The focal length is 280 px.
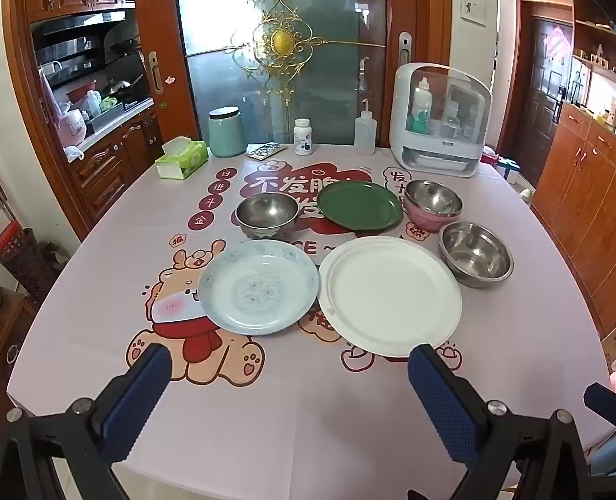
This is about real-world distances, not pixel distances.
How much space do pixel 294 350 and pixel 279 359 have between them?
0.075 ft

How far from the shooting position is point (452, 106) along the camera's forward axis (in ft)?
1.982

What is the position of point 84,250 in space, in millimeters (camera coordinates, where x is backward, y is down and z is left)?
(-499, -9, 511)

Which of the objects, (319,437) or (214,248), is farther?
(214,248)

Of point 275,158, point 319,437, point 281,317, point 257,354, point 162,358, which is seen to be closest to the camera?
point 162,358

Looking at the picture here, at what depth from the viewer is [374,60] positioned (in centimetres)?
67.5

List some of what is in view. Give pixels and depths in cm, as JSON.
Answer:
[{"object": "pale blue patterned plate", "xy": [258, 286], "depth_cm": 42.1}, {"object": "white plate", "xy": [389, 294], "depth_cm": 41.4}, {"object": "green plate", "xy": [359, 206], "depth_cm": 57.7}]

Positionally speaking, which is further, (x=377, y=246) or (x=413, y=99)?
(x=413, y=99)

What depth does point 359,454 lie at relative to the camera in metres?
0.251

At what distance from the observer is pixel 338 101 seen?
2.538 feet

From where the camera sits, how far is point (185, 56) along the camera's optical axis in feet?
2.163

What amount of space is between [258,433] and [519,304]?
18.48 inches

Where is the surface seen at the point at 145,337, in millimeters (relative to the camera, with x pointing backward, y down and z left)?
(-354, 128, 240)

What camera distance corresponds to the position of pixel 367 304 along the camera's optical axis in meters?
0.404

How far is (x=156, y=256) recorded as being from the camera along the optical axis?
479mm

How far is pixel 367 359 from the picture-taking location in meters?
0.341

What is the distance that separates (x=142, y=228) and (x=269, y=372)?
0.435 m

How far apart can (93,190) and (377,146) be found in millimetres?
1476
